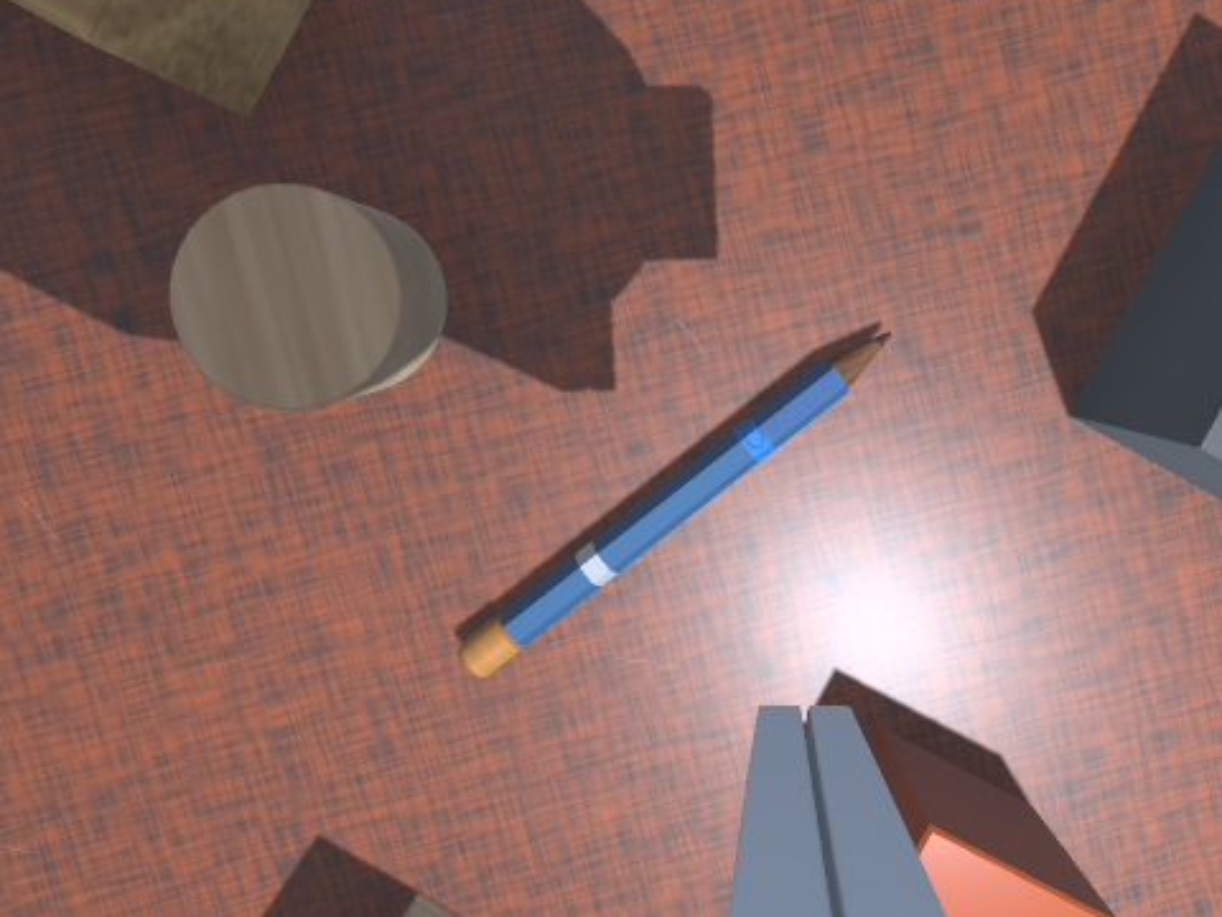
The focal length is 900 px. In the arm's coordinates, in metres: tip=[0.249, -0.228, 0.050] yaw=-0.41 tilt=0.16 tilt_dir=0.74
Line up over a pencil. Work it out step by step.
Pencil: at (665, 510)
Where the gripper would land: (736, 544)
Offset right in the image ≈ -0.016 m
Offset up in the image ≈ 0.009 m
Image right, in the arm's axes = (cos(yaw), sin(yaw)) = (cos(-0.41), sin(-0.41)) = (0.917, -0.399)
Image up, in the arm's axes = (-sin(yaw), cos(yaw)) = (0.399, 0.917)
Move = offset right * image right + offset up * image up = -0.016 * (0.917, -0.399) + 0.009 * (0.399, 0.917) = (-0.011, 0.015) m
Goal = tip + move = (0.249, -0.228) + (-0.011, 0.015) = (0.238, -0.213) m
Length of the move = sqrt((-0.011)^2 + 0.015^2) = 0.019 m
Lined up before the move (within 0.02 m)? 0.019 < 0.02, so yes
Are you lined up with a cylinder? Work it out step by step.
Cylinder: at (304, 296)
Where the gripper would land: (736, 544)
Offset right in the image ≈ -0.082 m
Offset up in the image ≈ 0.056 m
Image right, in the arm's axes = (cos(yaw), sin(yaw)) = (cos(-0.41), sin(-0.41)) = (0.917, -0.399)
Image up, in the arm's axes = (-sin(yaw), cos(yaw)) = (0.399, 0.917)
Move = offset right * image right + offset up * image up = -0.082 * (0.917, -0.399) + 0.056 * (0.399, 0.917) = (-0.053, 0.084) m
Goal = tip + move = (0.249, -0.228) + (-0.053, 0.084) = (0.196, -0.144) m
Length of the move = sqrt((-0.053)^2 + 0.084^2) = 0.099 m
Lined up (within 0.02 m)? 0.099 >= 0.02, so no
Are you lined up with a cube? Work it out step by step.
Cube: at (999, 890)
Where the gripper would land: (736, 544)
Offset right in the image ≈ 0.048 m
Offset up in the image ≈ -0.057 m
Image right, in the arm's axes = (cos(yaw), sin(yaw)) = (cos(-0.41), sin(-0.41)) = (0.917, -0.399)
Image up, in the arm's axes = (-sin(yaw), cos(yaw)) = (0.399, 0.917)
Move = offset right * image right + offset up * image up = 0.048 * (0.917, -0.399) + (-0.057) * (0.399, 0.917) = (0.021, -0.071) m
Goal = tip + move = (0.249, -0.228) + (0.021, -0.071) = (0.270, -0.299) m
Length of the move = sqrt(0.021^2 + (-0.071)^2) = 0.074 m
Lined up (within 0.02 m)? 0.074 >= 0.02, so no
